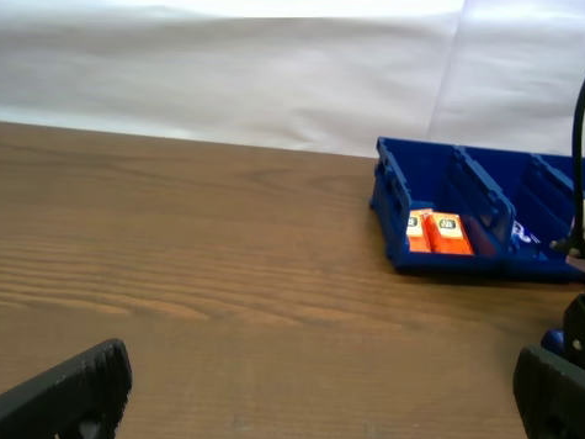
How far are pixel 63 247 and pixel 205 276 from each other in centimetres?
13.9

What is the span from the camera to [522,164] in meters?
0.476

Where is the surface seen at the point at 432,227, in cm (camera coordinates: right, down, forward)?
(14.4, 0.8, 40.0)

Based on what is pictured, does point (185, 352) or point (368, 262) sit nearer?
point (185, 352)

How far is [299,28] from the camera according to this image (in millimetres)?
525

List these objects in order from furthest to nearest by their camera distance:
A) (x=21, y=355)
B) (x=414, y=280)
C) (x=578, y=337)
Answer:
(x=414, y=280)
(x=21, y=355)
(x=578, y=337)

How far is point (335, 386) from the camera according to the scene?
0.914ft

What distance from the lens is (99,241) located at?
1.292ft

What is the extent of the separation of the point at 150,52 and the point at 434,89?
15.57 inches

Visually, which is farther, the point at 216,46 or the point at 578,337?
the point at 216,46

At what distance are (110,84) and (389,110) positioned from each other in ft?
1.314

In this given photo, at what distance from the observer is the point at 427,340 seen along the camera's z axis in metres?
0.318

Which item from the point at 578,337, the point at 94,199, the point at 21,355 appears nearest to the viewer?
the point at 578,337

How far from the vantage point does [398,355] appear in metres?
0.304

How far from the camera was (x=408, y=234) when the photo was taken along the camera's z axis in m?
0.397

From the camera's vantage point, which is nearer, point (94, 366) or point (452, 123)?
point (94, 366)

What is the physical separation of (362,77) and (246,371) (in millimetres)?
427

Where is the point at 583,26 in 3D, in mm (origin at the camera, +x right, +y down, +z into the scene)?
(387, -257, 507)

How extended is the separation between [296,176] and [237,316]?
26.1cm

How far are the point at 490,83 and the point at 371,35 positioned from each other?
0.185m

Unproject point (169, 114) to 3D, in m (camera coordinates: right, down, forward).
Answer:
(-0.180, -0.154, 0.596)

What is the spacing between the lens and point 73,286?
1.122 feet

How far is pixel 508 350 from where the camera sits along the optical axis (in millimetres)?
315
